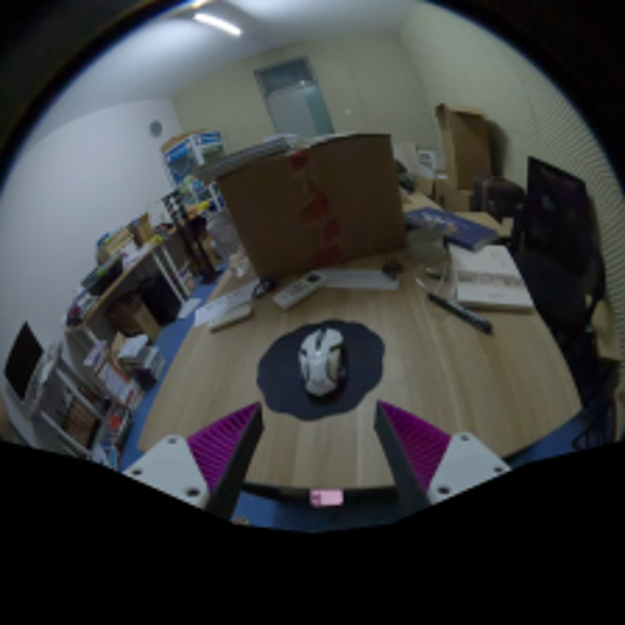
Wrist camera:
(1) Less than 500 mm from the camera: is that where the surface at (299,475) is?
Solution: Yes.
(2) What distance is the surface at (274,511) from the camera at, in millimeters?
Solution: 737 mm.
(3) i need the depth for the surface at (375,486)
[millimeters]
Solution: 225 mm.
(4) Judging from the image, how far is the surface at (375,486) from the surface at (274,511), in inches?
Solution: 33.0 in.
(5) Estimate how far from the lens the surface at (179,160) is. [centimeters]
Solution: 256.5 cm.
